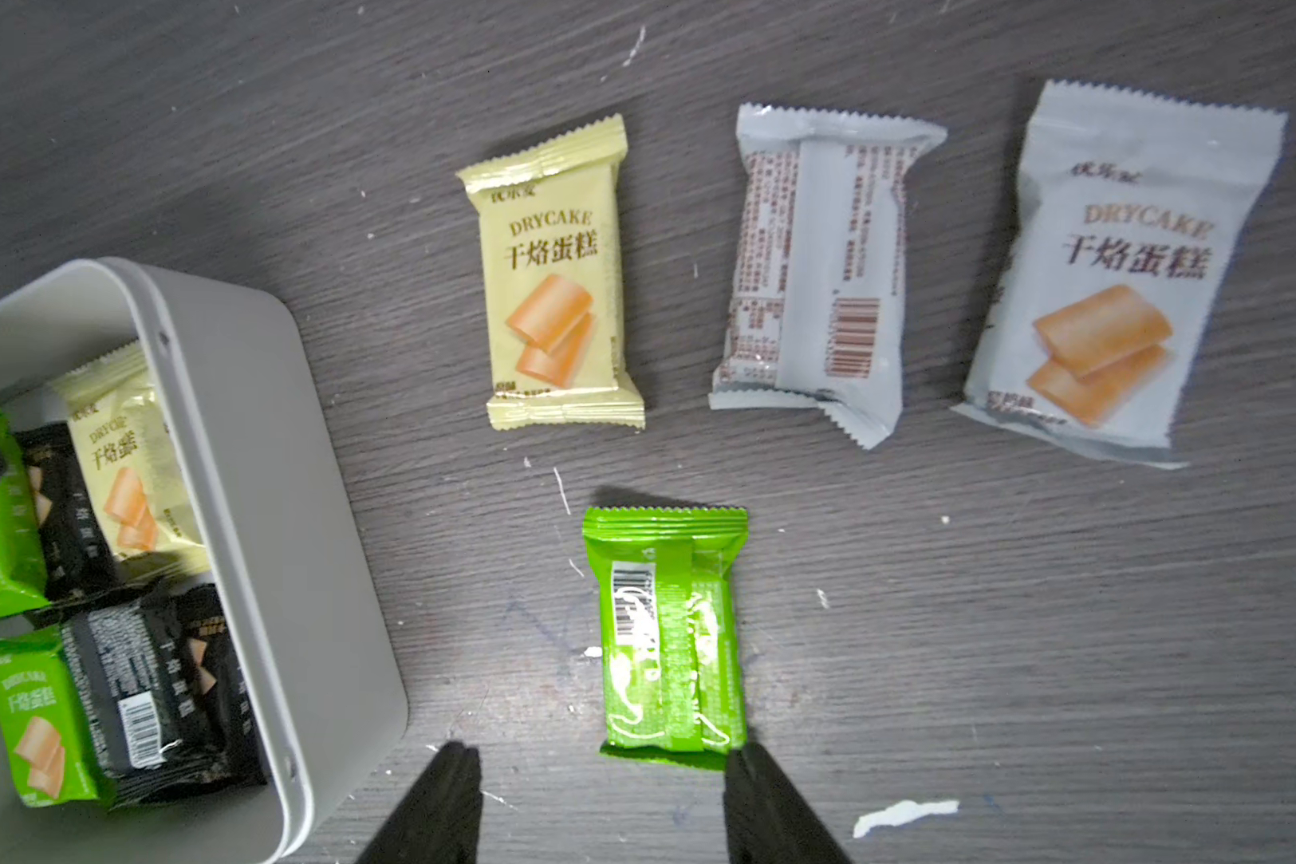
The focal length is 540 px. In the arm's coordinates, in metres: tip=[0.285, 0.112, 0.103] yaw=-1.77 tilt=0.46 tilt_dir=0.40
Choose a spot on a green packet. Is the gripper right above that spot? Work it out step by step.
Green packet: at (663, 554)
Spot straight below the gripper: (688, 607)
Offset right in the image ~ -0.009 m
Offset up in the image ~ 0.014 m
Image right, in the arm's axes = (cos(yaw), sin(yaw)) = (cos(-1.77), sin(-1.77)) = (-0.198, -0.980)
Image up, in the arm's axes = (-sin(yaw), cos(yaw)) = (0.980, -0.198)
Move = offset right * image right + offset up * image up = -0.009 * (-0.198, -0.980) + 0.014 * (0.980, -0.198) = (0.016, 0.006) m
New position = tip + move = (0.285, 0.112) + (0.016, 0.006) = (0.301, 0.118) m
Length of the move = sqrt(0.016**2 + 0.006**2) = 0.017 m
Lined up (within 0.02 m)? 0.017 < 0.02, so yes
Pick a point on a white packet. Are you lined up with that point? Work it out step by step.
White packet: at (1142, 172)
Spot straight below the gripper: (688, 607)
Offset right in the image ~ 0.112 m
Offset up in the image ~ 0.116 m
Image right, in the arm's axes = (cos(yaw), sin(yaw)) = (cos(-1.77), sin(-1.77)) = (-0.198, -0.980)
Image up, in the arm's axes = (-sin(yaw), cos(yaw)) = (0.980, -0.198)
Move = offset right * image right + offset up * image up = 0.112 * (-0.198, -0.980) + 0.116 * (0.980, -0.198) = (0.092, -0.133) m
New position = tip + move = (0.285, 0.112) + (0.092, -0.133) = (0.377, -0.021) m
Length of the move = sqrt(0.092**2 + (-0.133)**2) = 0.162 m
Lined up (within 0.02 m)? 0.162 >= 0.02, so no
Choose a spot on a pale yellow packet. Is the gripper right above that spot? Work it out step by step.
Pale yellow packet: at (541, 192)
Spot straight below the gripper: (688, 607)
Offset right in the image ~ -0.049 m
Offset up in the image ~ 0.122 m
Image right, in the arm's axes = (cos(yaw), sin(yaw)) = (cos(-1.77), sin(-1.77)) = (-0.198, -0.980)
Image up, in the arm's axes = (-sin(yaw), cos(yaw)) = (0.980, -0.198)
Move = offset right * image right + offset up * image up = -0.049 * (-0.198, -0.980) + 0.122 * (0.980, -0.198) = (0.129, 0.024) m
New position = tip + move = (0.285, 0.112) + (0.129, 0.024) = (0.414, 0.136) m
Length of the move = sqrt(0.129**2 + 0.024**2) = 0.131 m
Lined up (within 0.02 m)? 0.131 >= 0.02, so no
